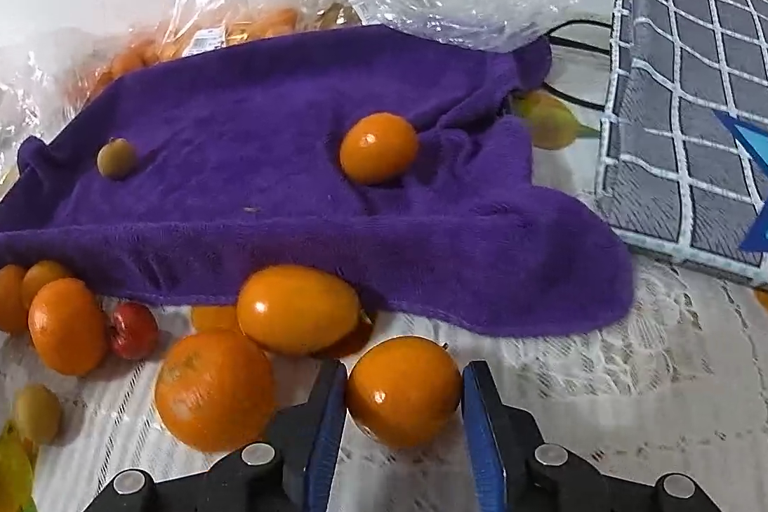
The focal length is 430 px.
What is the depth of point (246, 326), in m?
0.138
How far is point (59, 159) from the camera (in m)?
0.245
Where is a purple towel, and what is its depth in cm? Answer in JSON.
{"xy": [270, 178], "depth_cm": 21.6}
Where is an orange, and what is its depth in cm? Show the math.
Position in the image: (404, 392)
Edge pixels: (371, 434), (439, 344)
Apparent span = sqrt((439 - 371)**2 + (434 - 344)**2) = 113 px
Real span ~ 3.1 cm
Distance from the camera = focal length * real span / apparent span = 430 * 3.1 / 113 = 11.8 cm
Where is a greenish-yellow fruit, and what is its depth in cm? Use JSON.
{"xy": [117, 159], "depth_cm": 23.2}
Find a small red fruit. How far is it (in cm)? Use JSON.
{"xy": [133, 331], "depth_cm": 14.7}
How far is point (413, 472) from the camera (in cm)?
12.0
